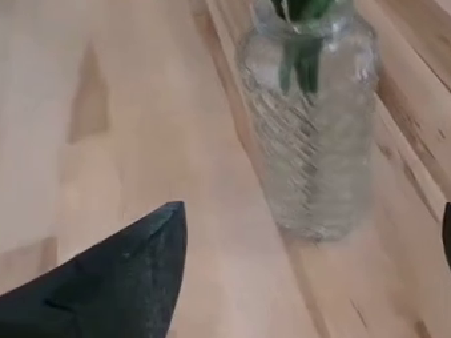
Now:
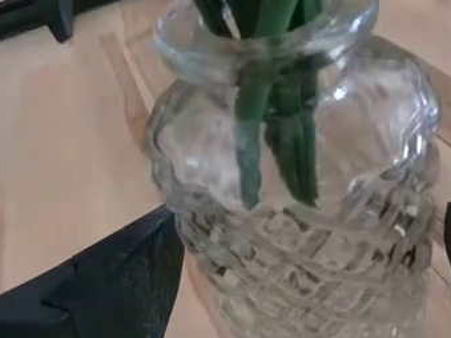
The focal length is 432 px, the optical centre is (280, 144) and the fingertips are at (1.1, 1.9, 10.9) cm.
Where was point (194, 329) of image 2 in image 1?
[239, 162]
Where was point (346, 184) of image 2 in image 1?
[332, 86]
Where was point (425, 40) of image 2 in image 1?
out of view
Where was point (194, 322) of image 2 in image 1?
[239, 158]
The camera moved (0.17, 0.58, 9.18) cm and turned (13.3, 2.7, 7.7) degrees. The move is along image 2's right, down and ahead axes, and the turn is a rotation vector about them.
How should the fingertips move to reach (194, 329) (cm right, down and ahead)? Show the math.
Same point in image 1: (239, 162)
Lens distortion: small
Without the rotation = (239, 162) rotated by (-13.3, -2.7, -7.7) degrees = (226, 273)
Parallax in y = 273 − 329 = -56 px
Pixels from centre = 273 − 144 = 129 px
Depth = (focal length × move down − pixels from centre × move ahead) ÷ parallax = (432 × 0.58 − 129 × 9.18) ÷ (-56) = (250.56 − 1184.22) ÷ (-56) = -933.66 ÷ (-56) = 16.7 cm
Right of the camera = (x − centre x) × depth ÷ focal length = (194 − 280) × 16.7 ÷ 432 = -3.3 cm
Down from the camera = (y − centre y) × depth ÷ focal length = (329 − 144) × 16.7 ÷ 432 = 7.2 cm
Offset = (right, down, depth) − fingertips = (-3.3, 7.2, 16.7) − (1.1, 1.9, 10.9) = (-4.4, 5.3, 5.8) cm
Between the fingers? no
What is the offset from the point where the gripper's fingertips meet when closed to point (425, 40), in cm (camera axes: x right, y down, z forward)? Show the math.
Same point in image 1: out of view, so can't triangulate
Depth ≈ 30.4 cm
Right of the camera = (x − centre x) × depth ÷ focal length = (425 − 280) × 30.4 ÷ 432 = 10.2 cm
Down from the camera = (y − centre y) × depth ÷ focal length = (40 − 144) × 30.4 ÷ 432 = -7.3 cm
Offset = (right, down, depth) − fingertips = (10.2, -7.3, 30.4) − (1.1, 1.9, 10.9) = (9.1, -9.2, 19.5) cm
Between the fingers? no
